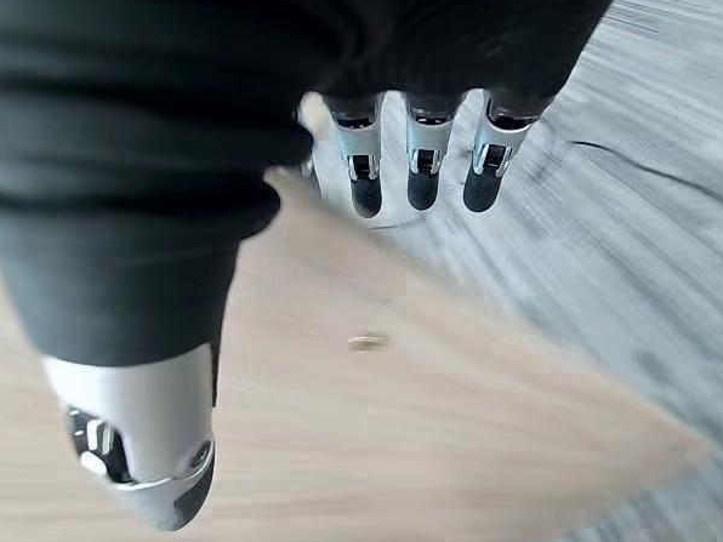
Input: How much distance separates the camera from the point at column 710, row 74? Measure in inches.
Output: 30.4in
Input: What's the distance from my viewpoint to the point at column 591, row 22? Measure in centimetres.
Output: 8.1cm
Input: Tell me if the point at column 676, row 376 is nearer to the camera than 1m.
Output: yes
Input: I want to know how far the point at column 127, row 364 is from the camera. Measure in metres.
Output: 0.065m
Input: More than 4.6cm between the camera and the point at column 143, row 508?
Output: yes
